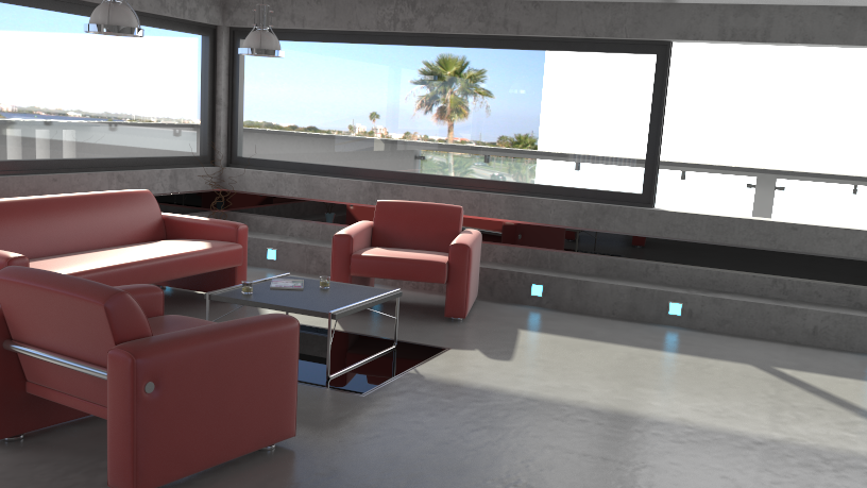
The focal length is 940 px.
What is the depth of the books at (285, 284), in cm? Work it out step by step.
Edge pixels: (270, 283), (303, 284)
Real size ≈ 23.8 cm
Apparent size = √((303 − 270)² + (284 − 283)²) = 33 px
Distance from the camera = focal length × real size / apparent size = 940 × 23.8 / 33 = 677.9 cm
